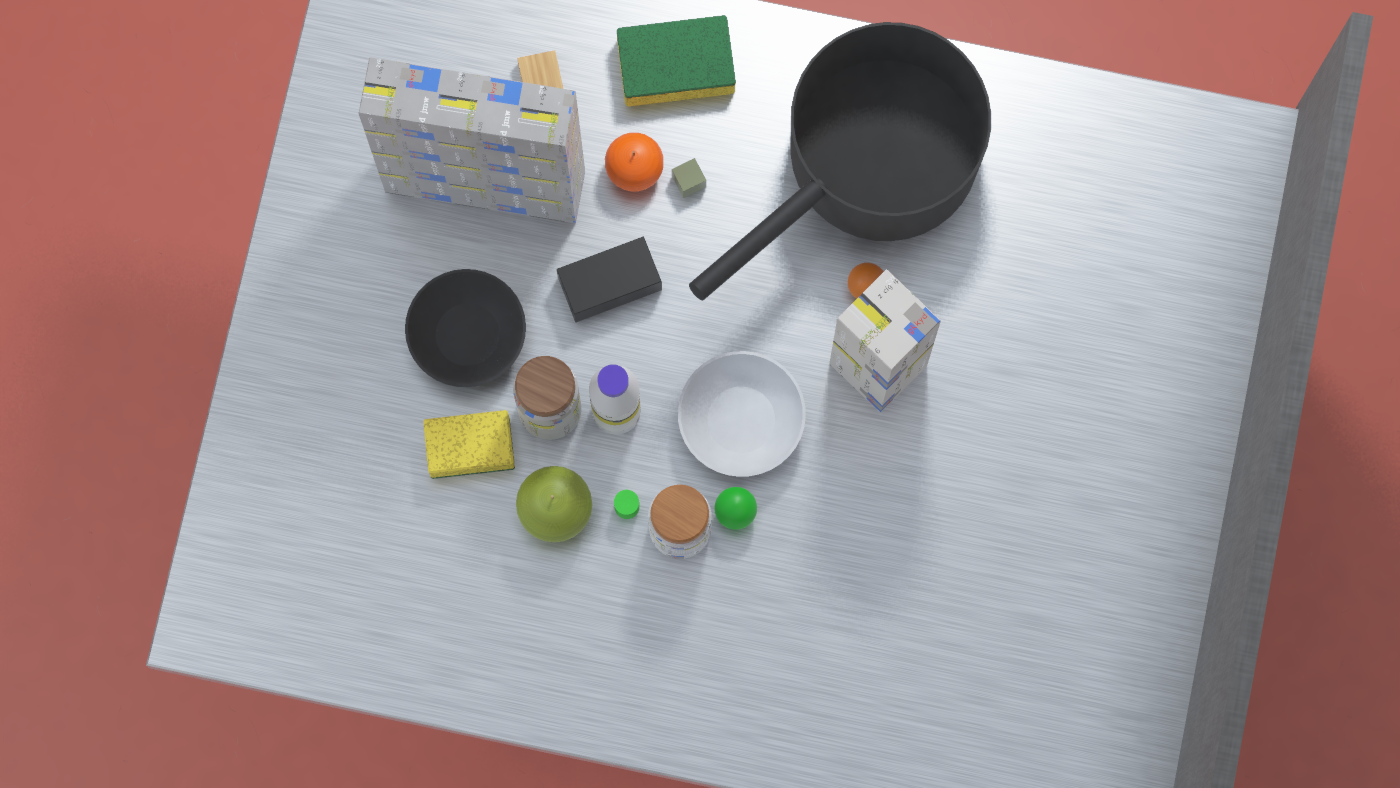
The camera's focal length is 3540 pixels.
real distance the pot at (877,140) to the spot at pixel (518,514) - 0.54m
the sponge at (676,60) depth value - 3.60m
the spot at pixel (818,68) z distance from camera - 3.57m
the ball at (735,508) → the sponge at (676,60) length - 0.47m
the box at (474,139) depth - 3.35m
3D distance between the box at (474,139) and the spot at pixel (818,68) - 0.41m
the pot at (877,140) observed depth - 3.62m
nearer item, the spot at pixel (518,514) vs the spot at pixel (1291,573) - the spot at pixel (518,514)
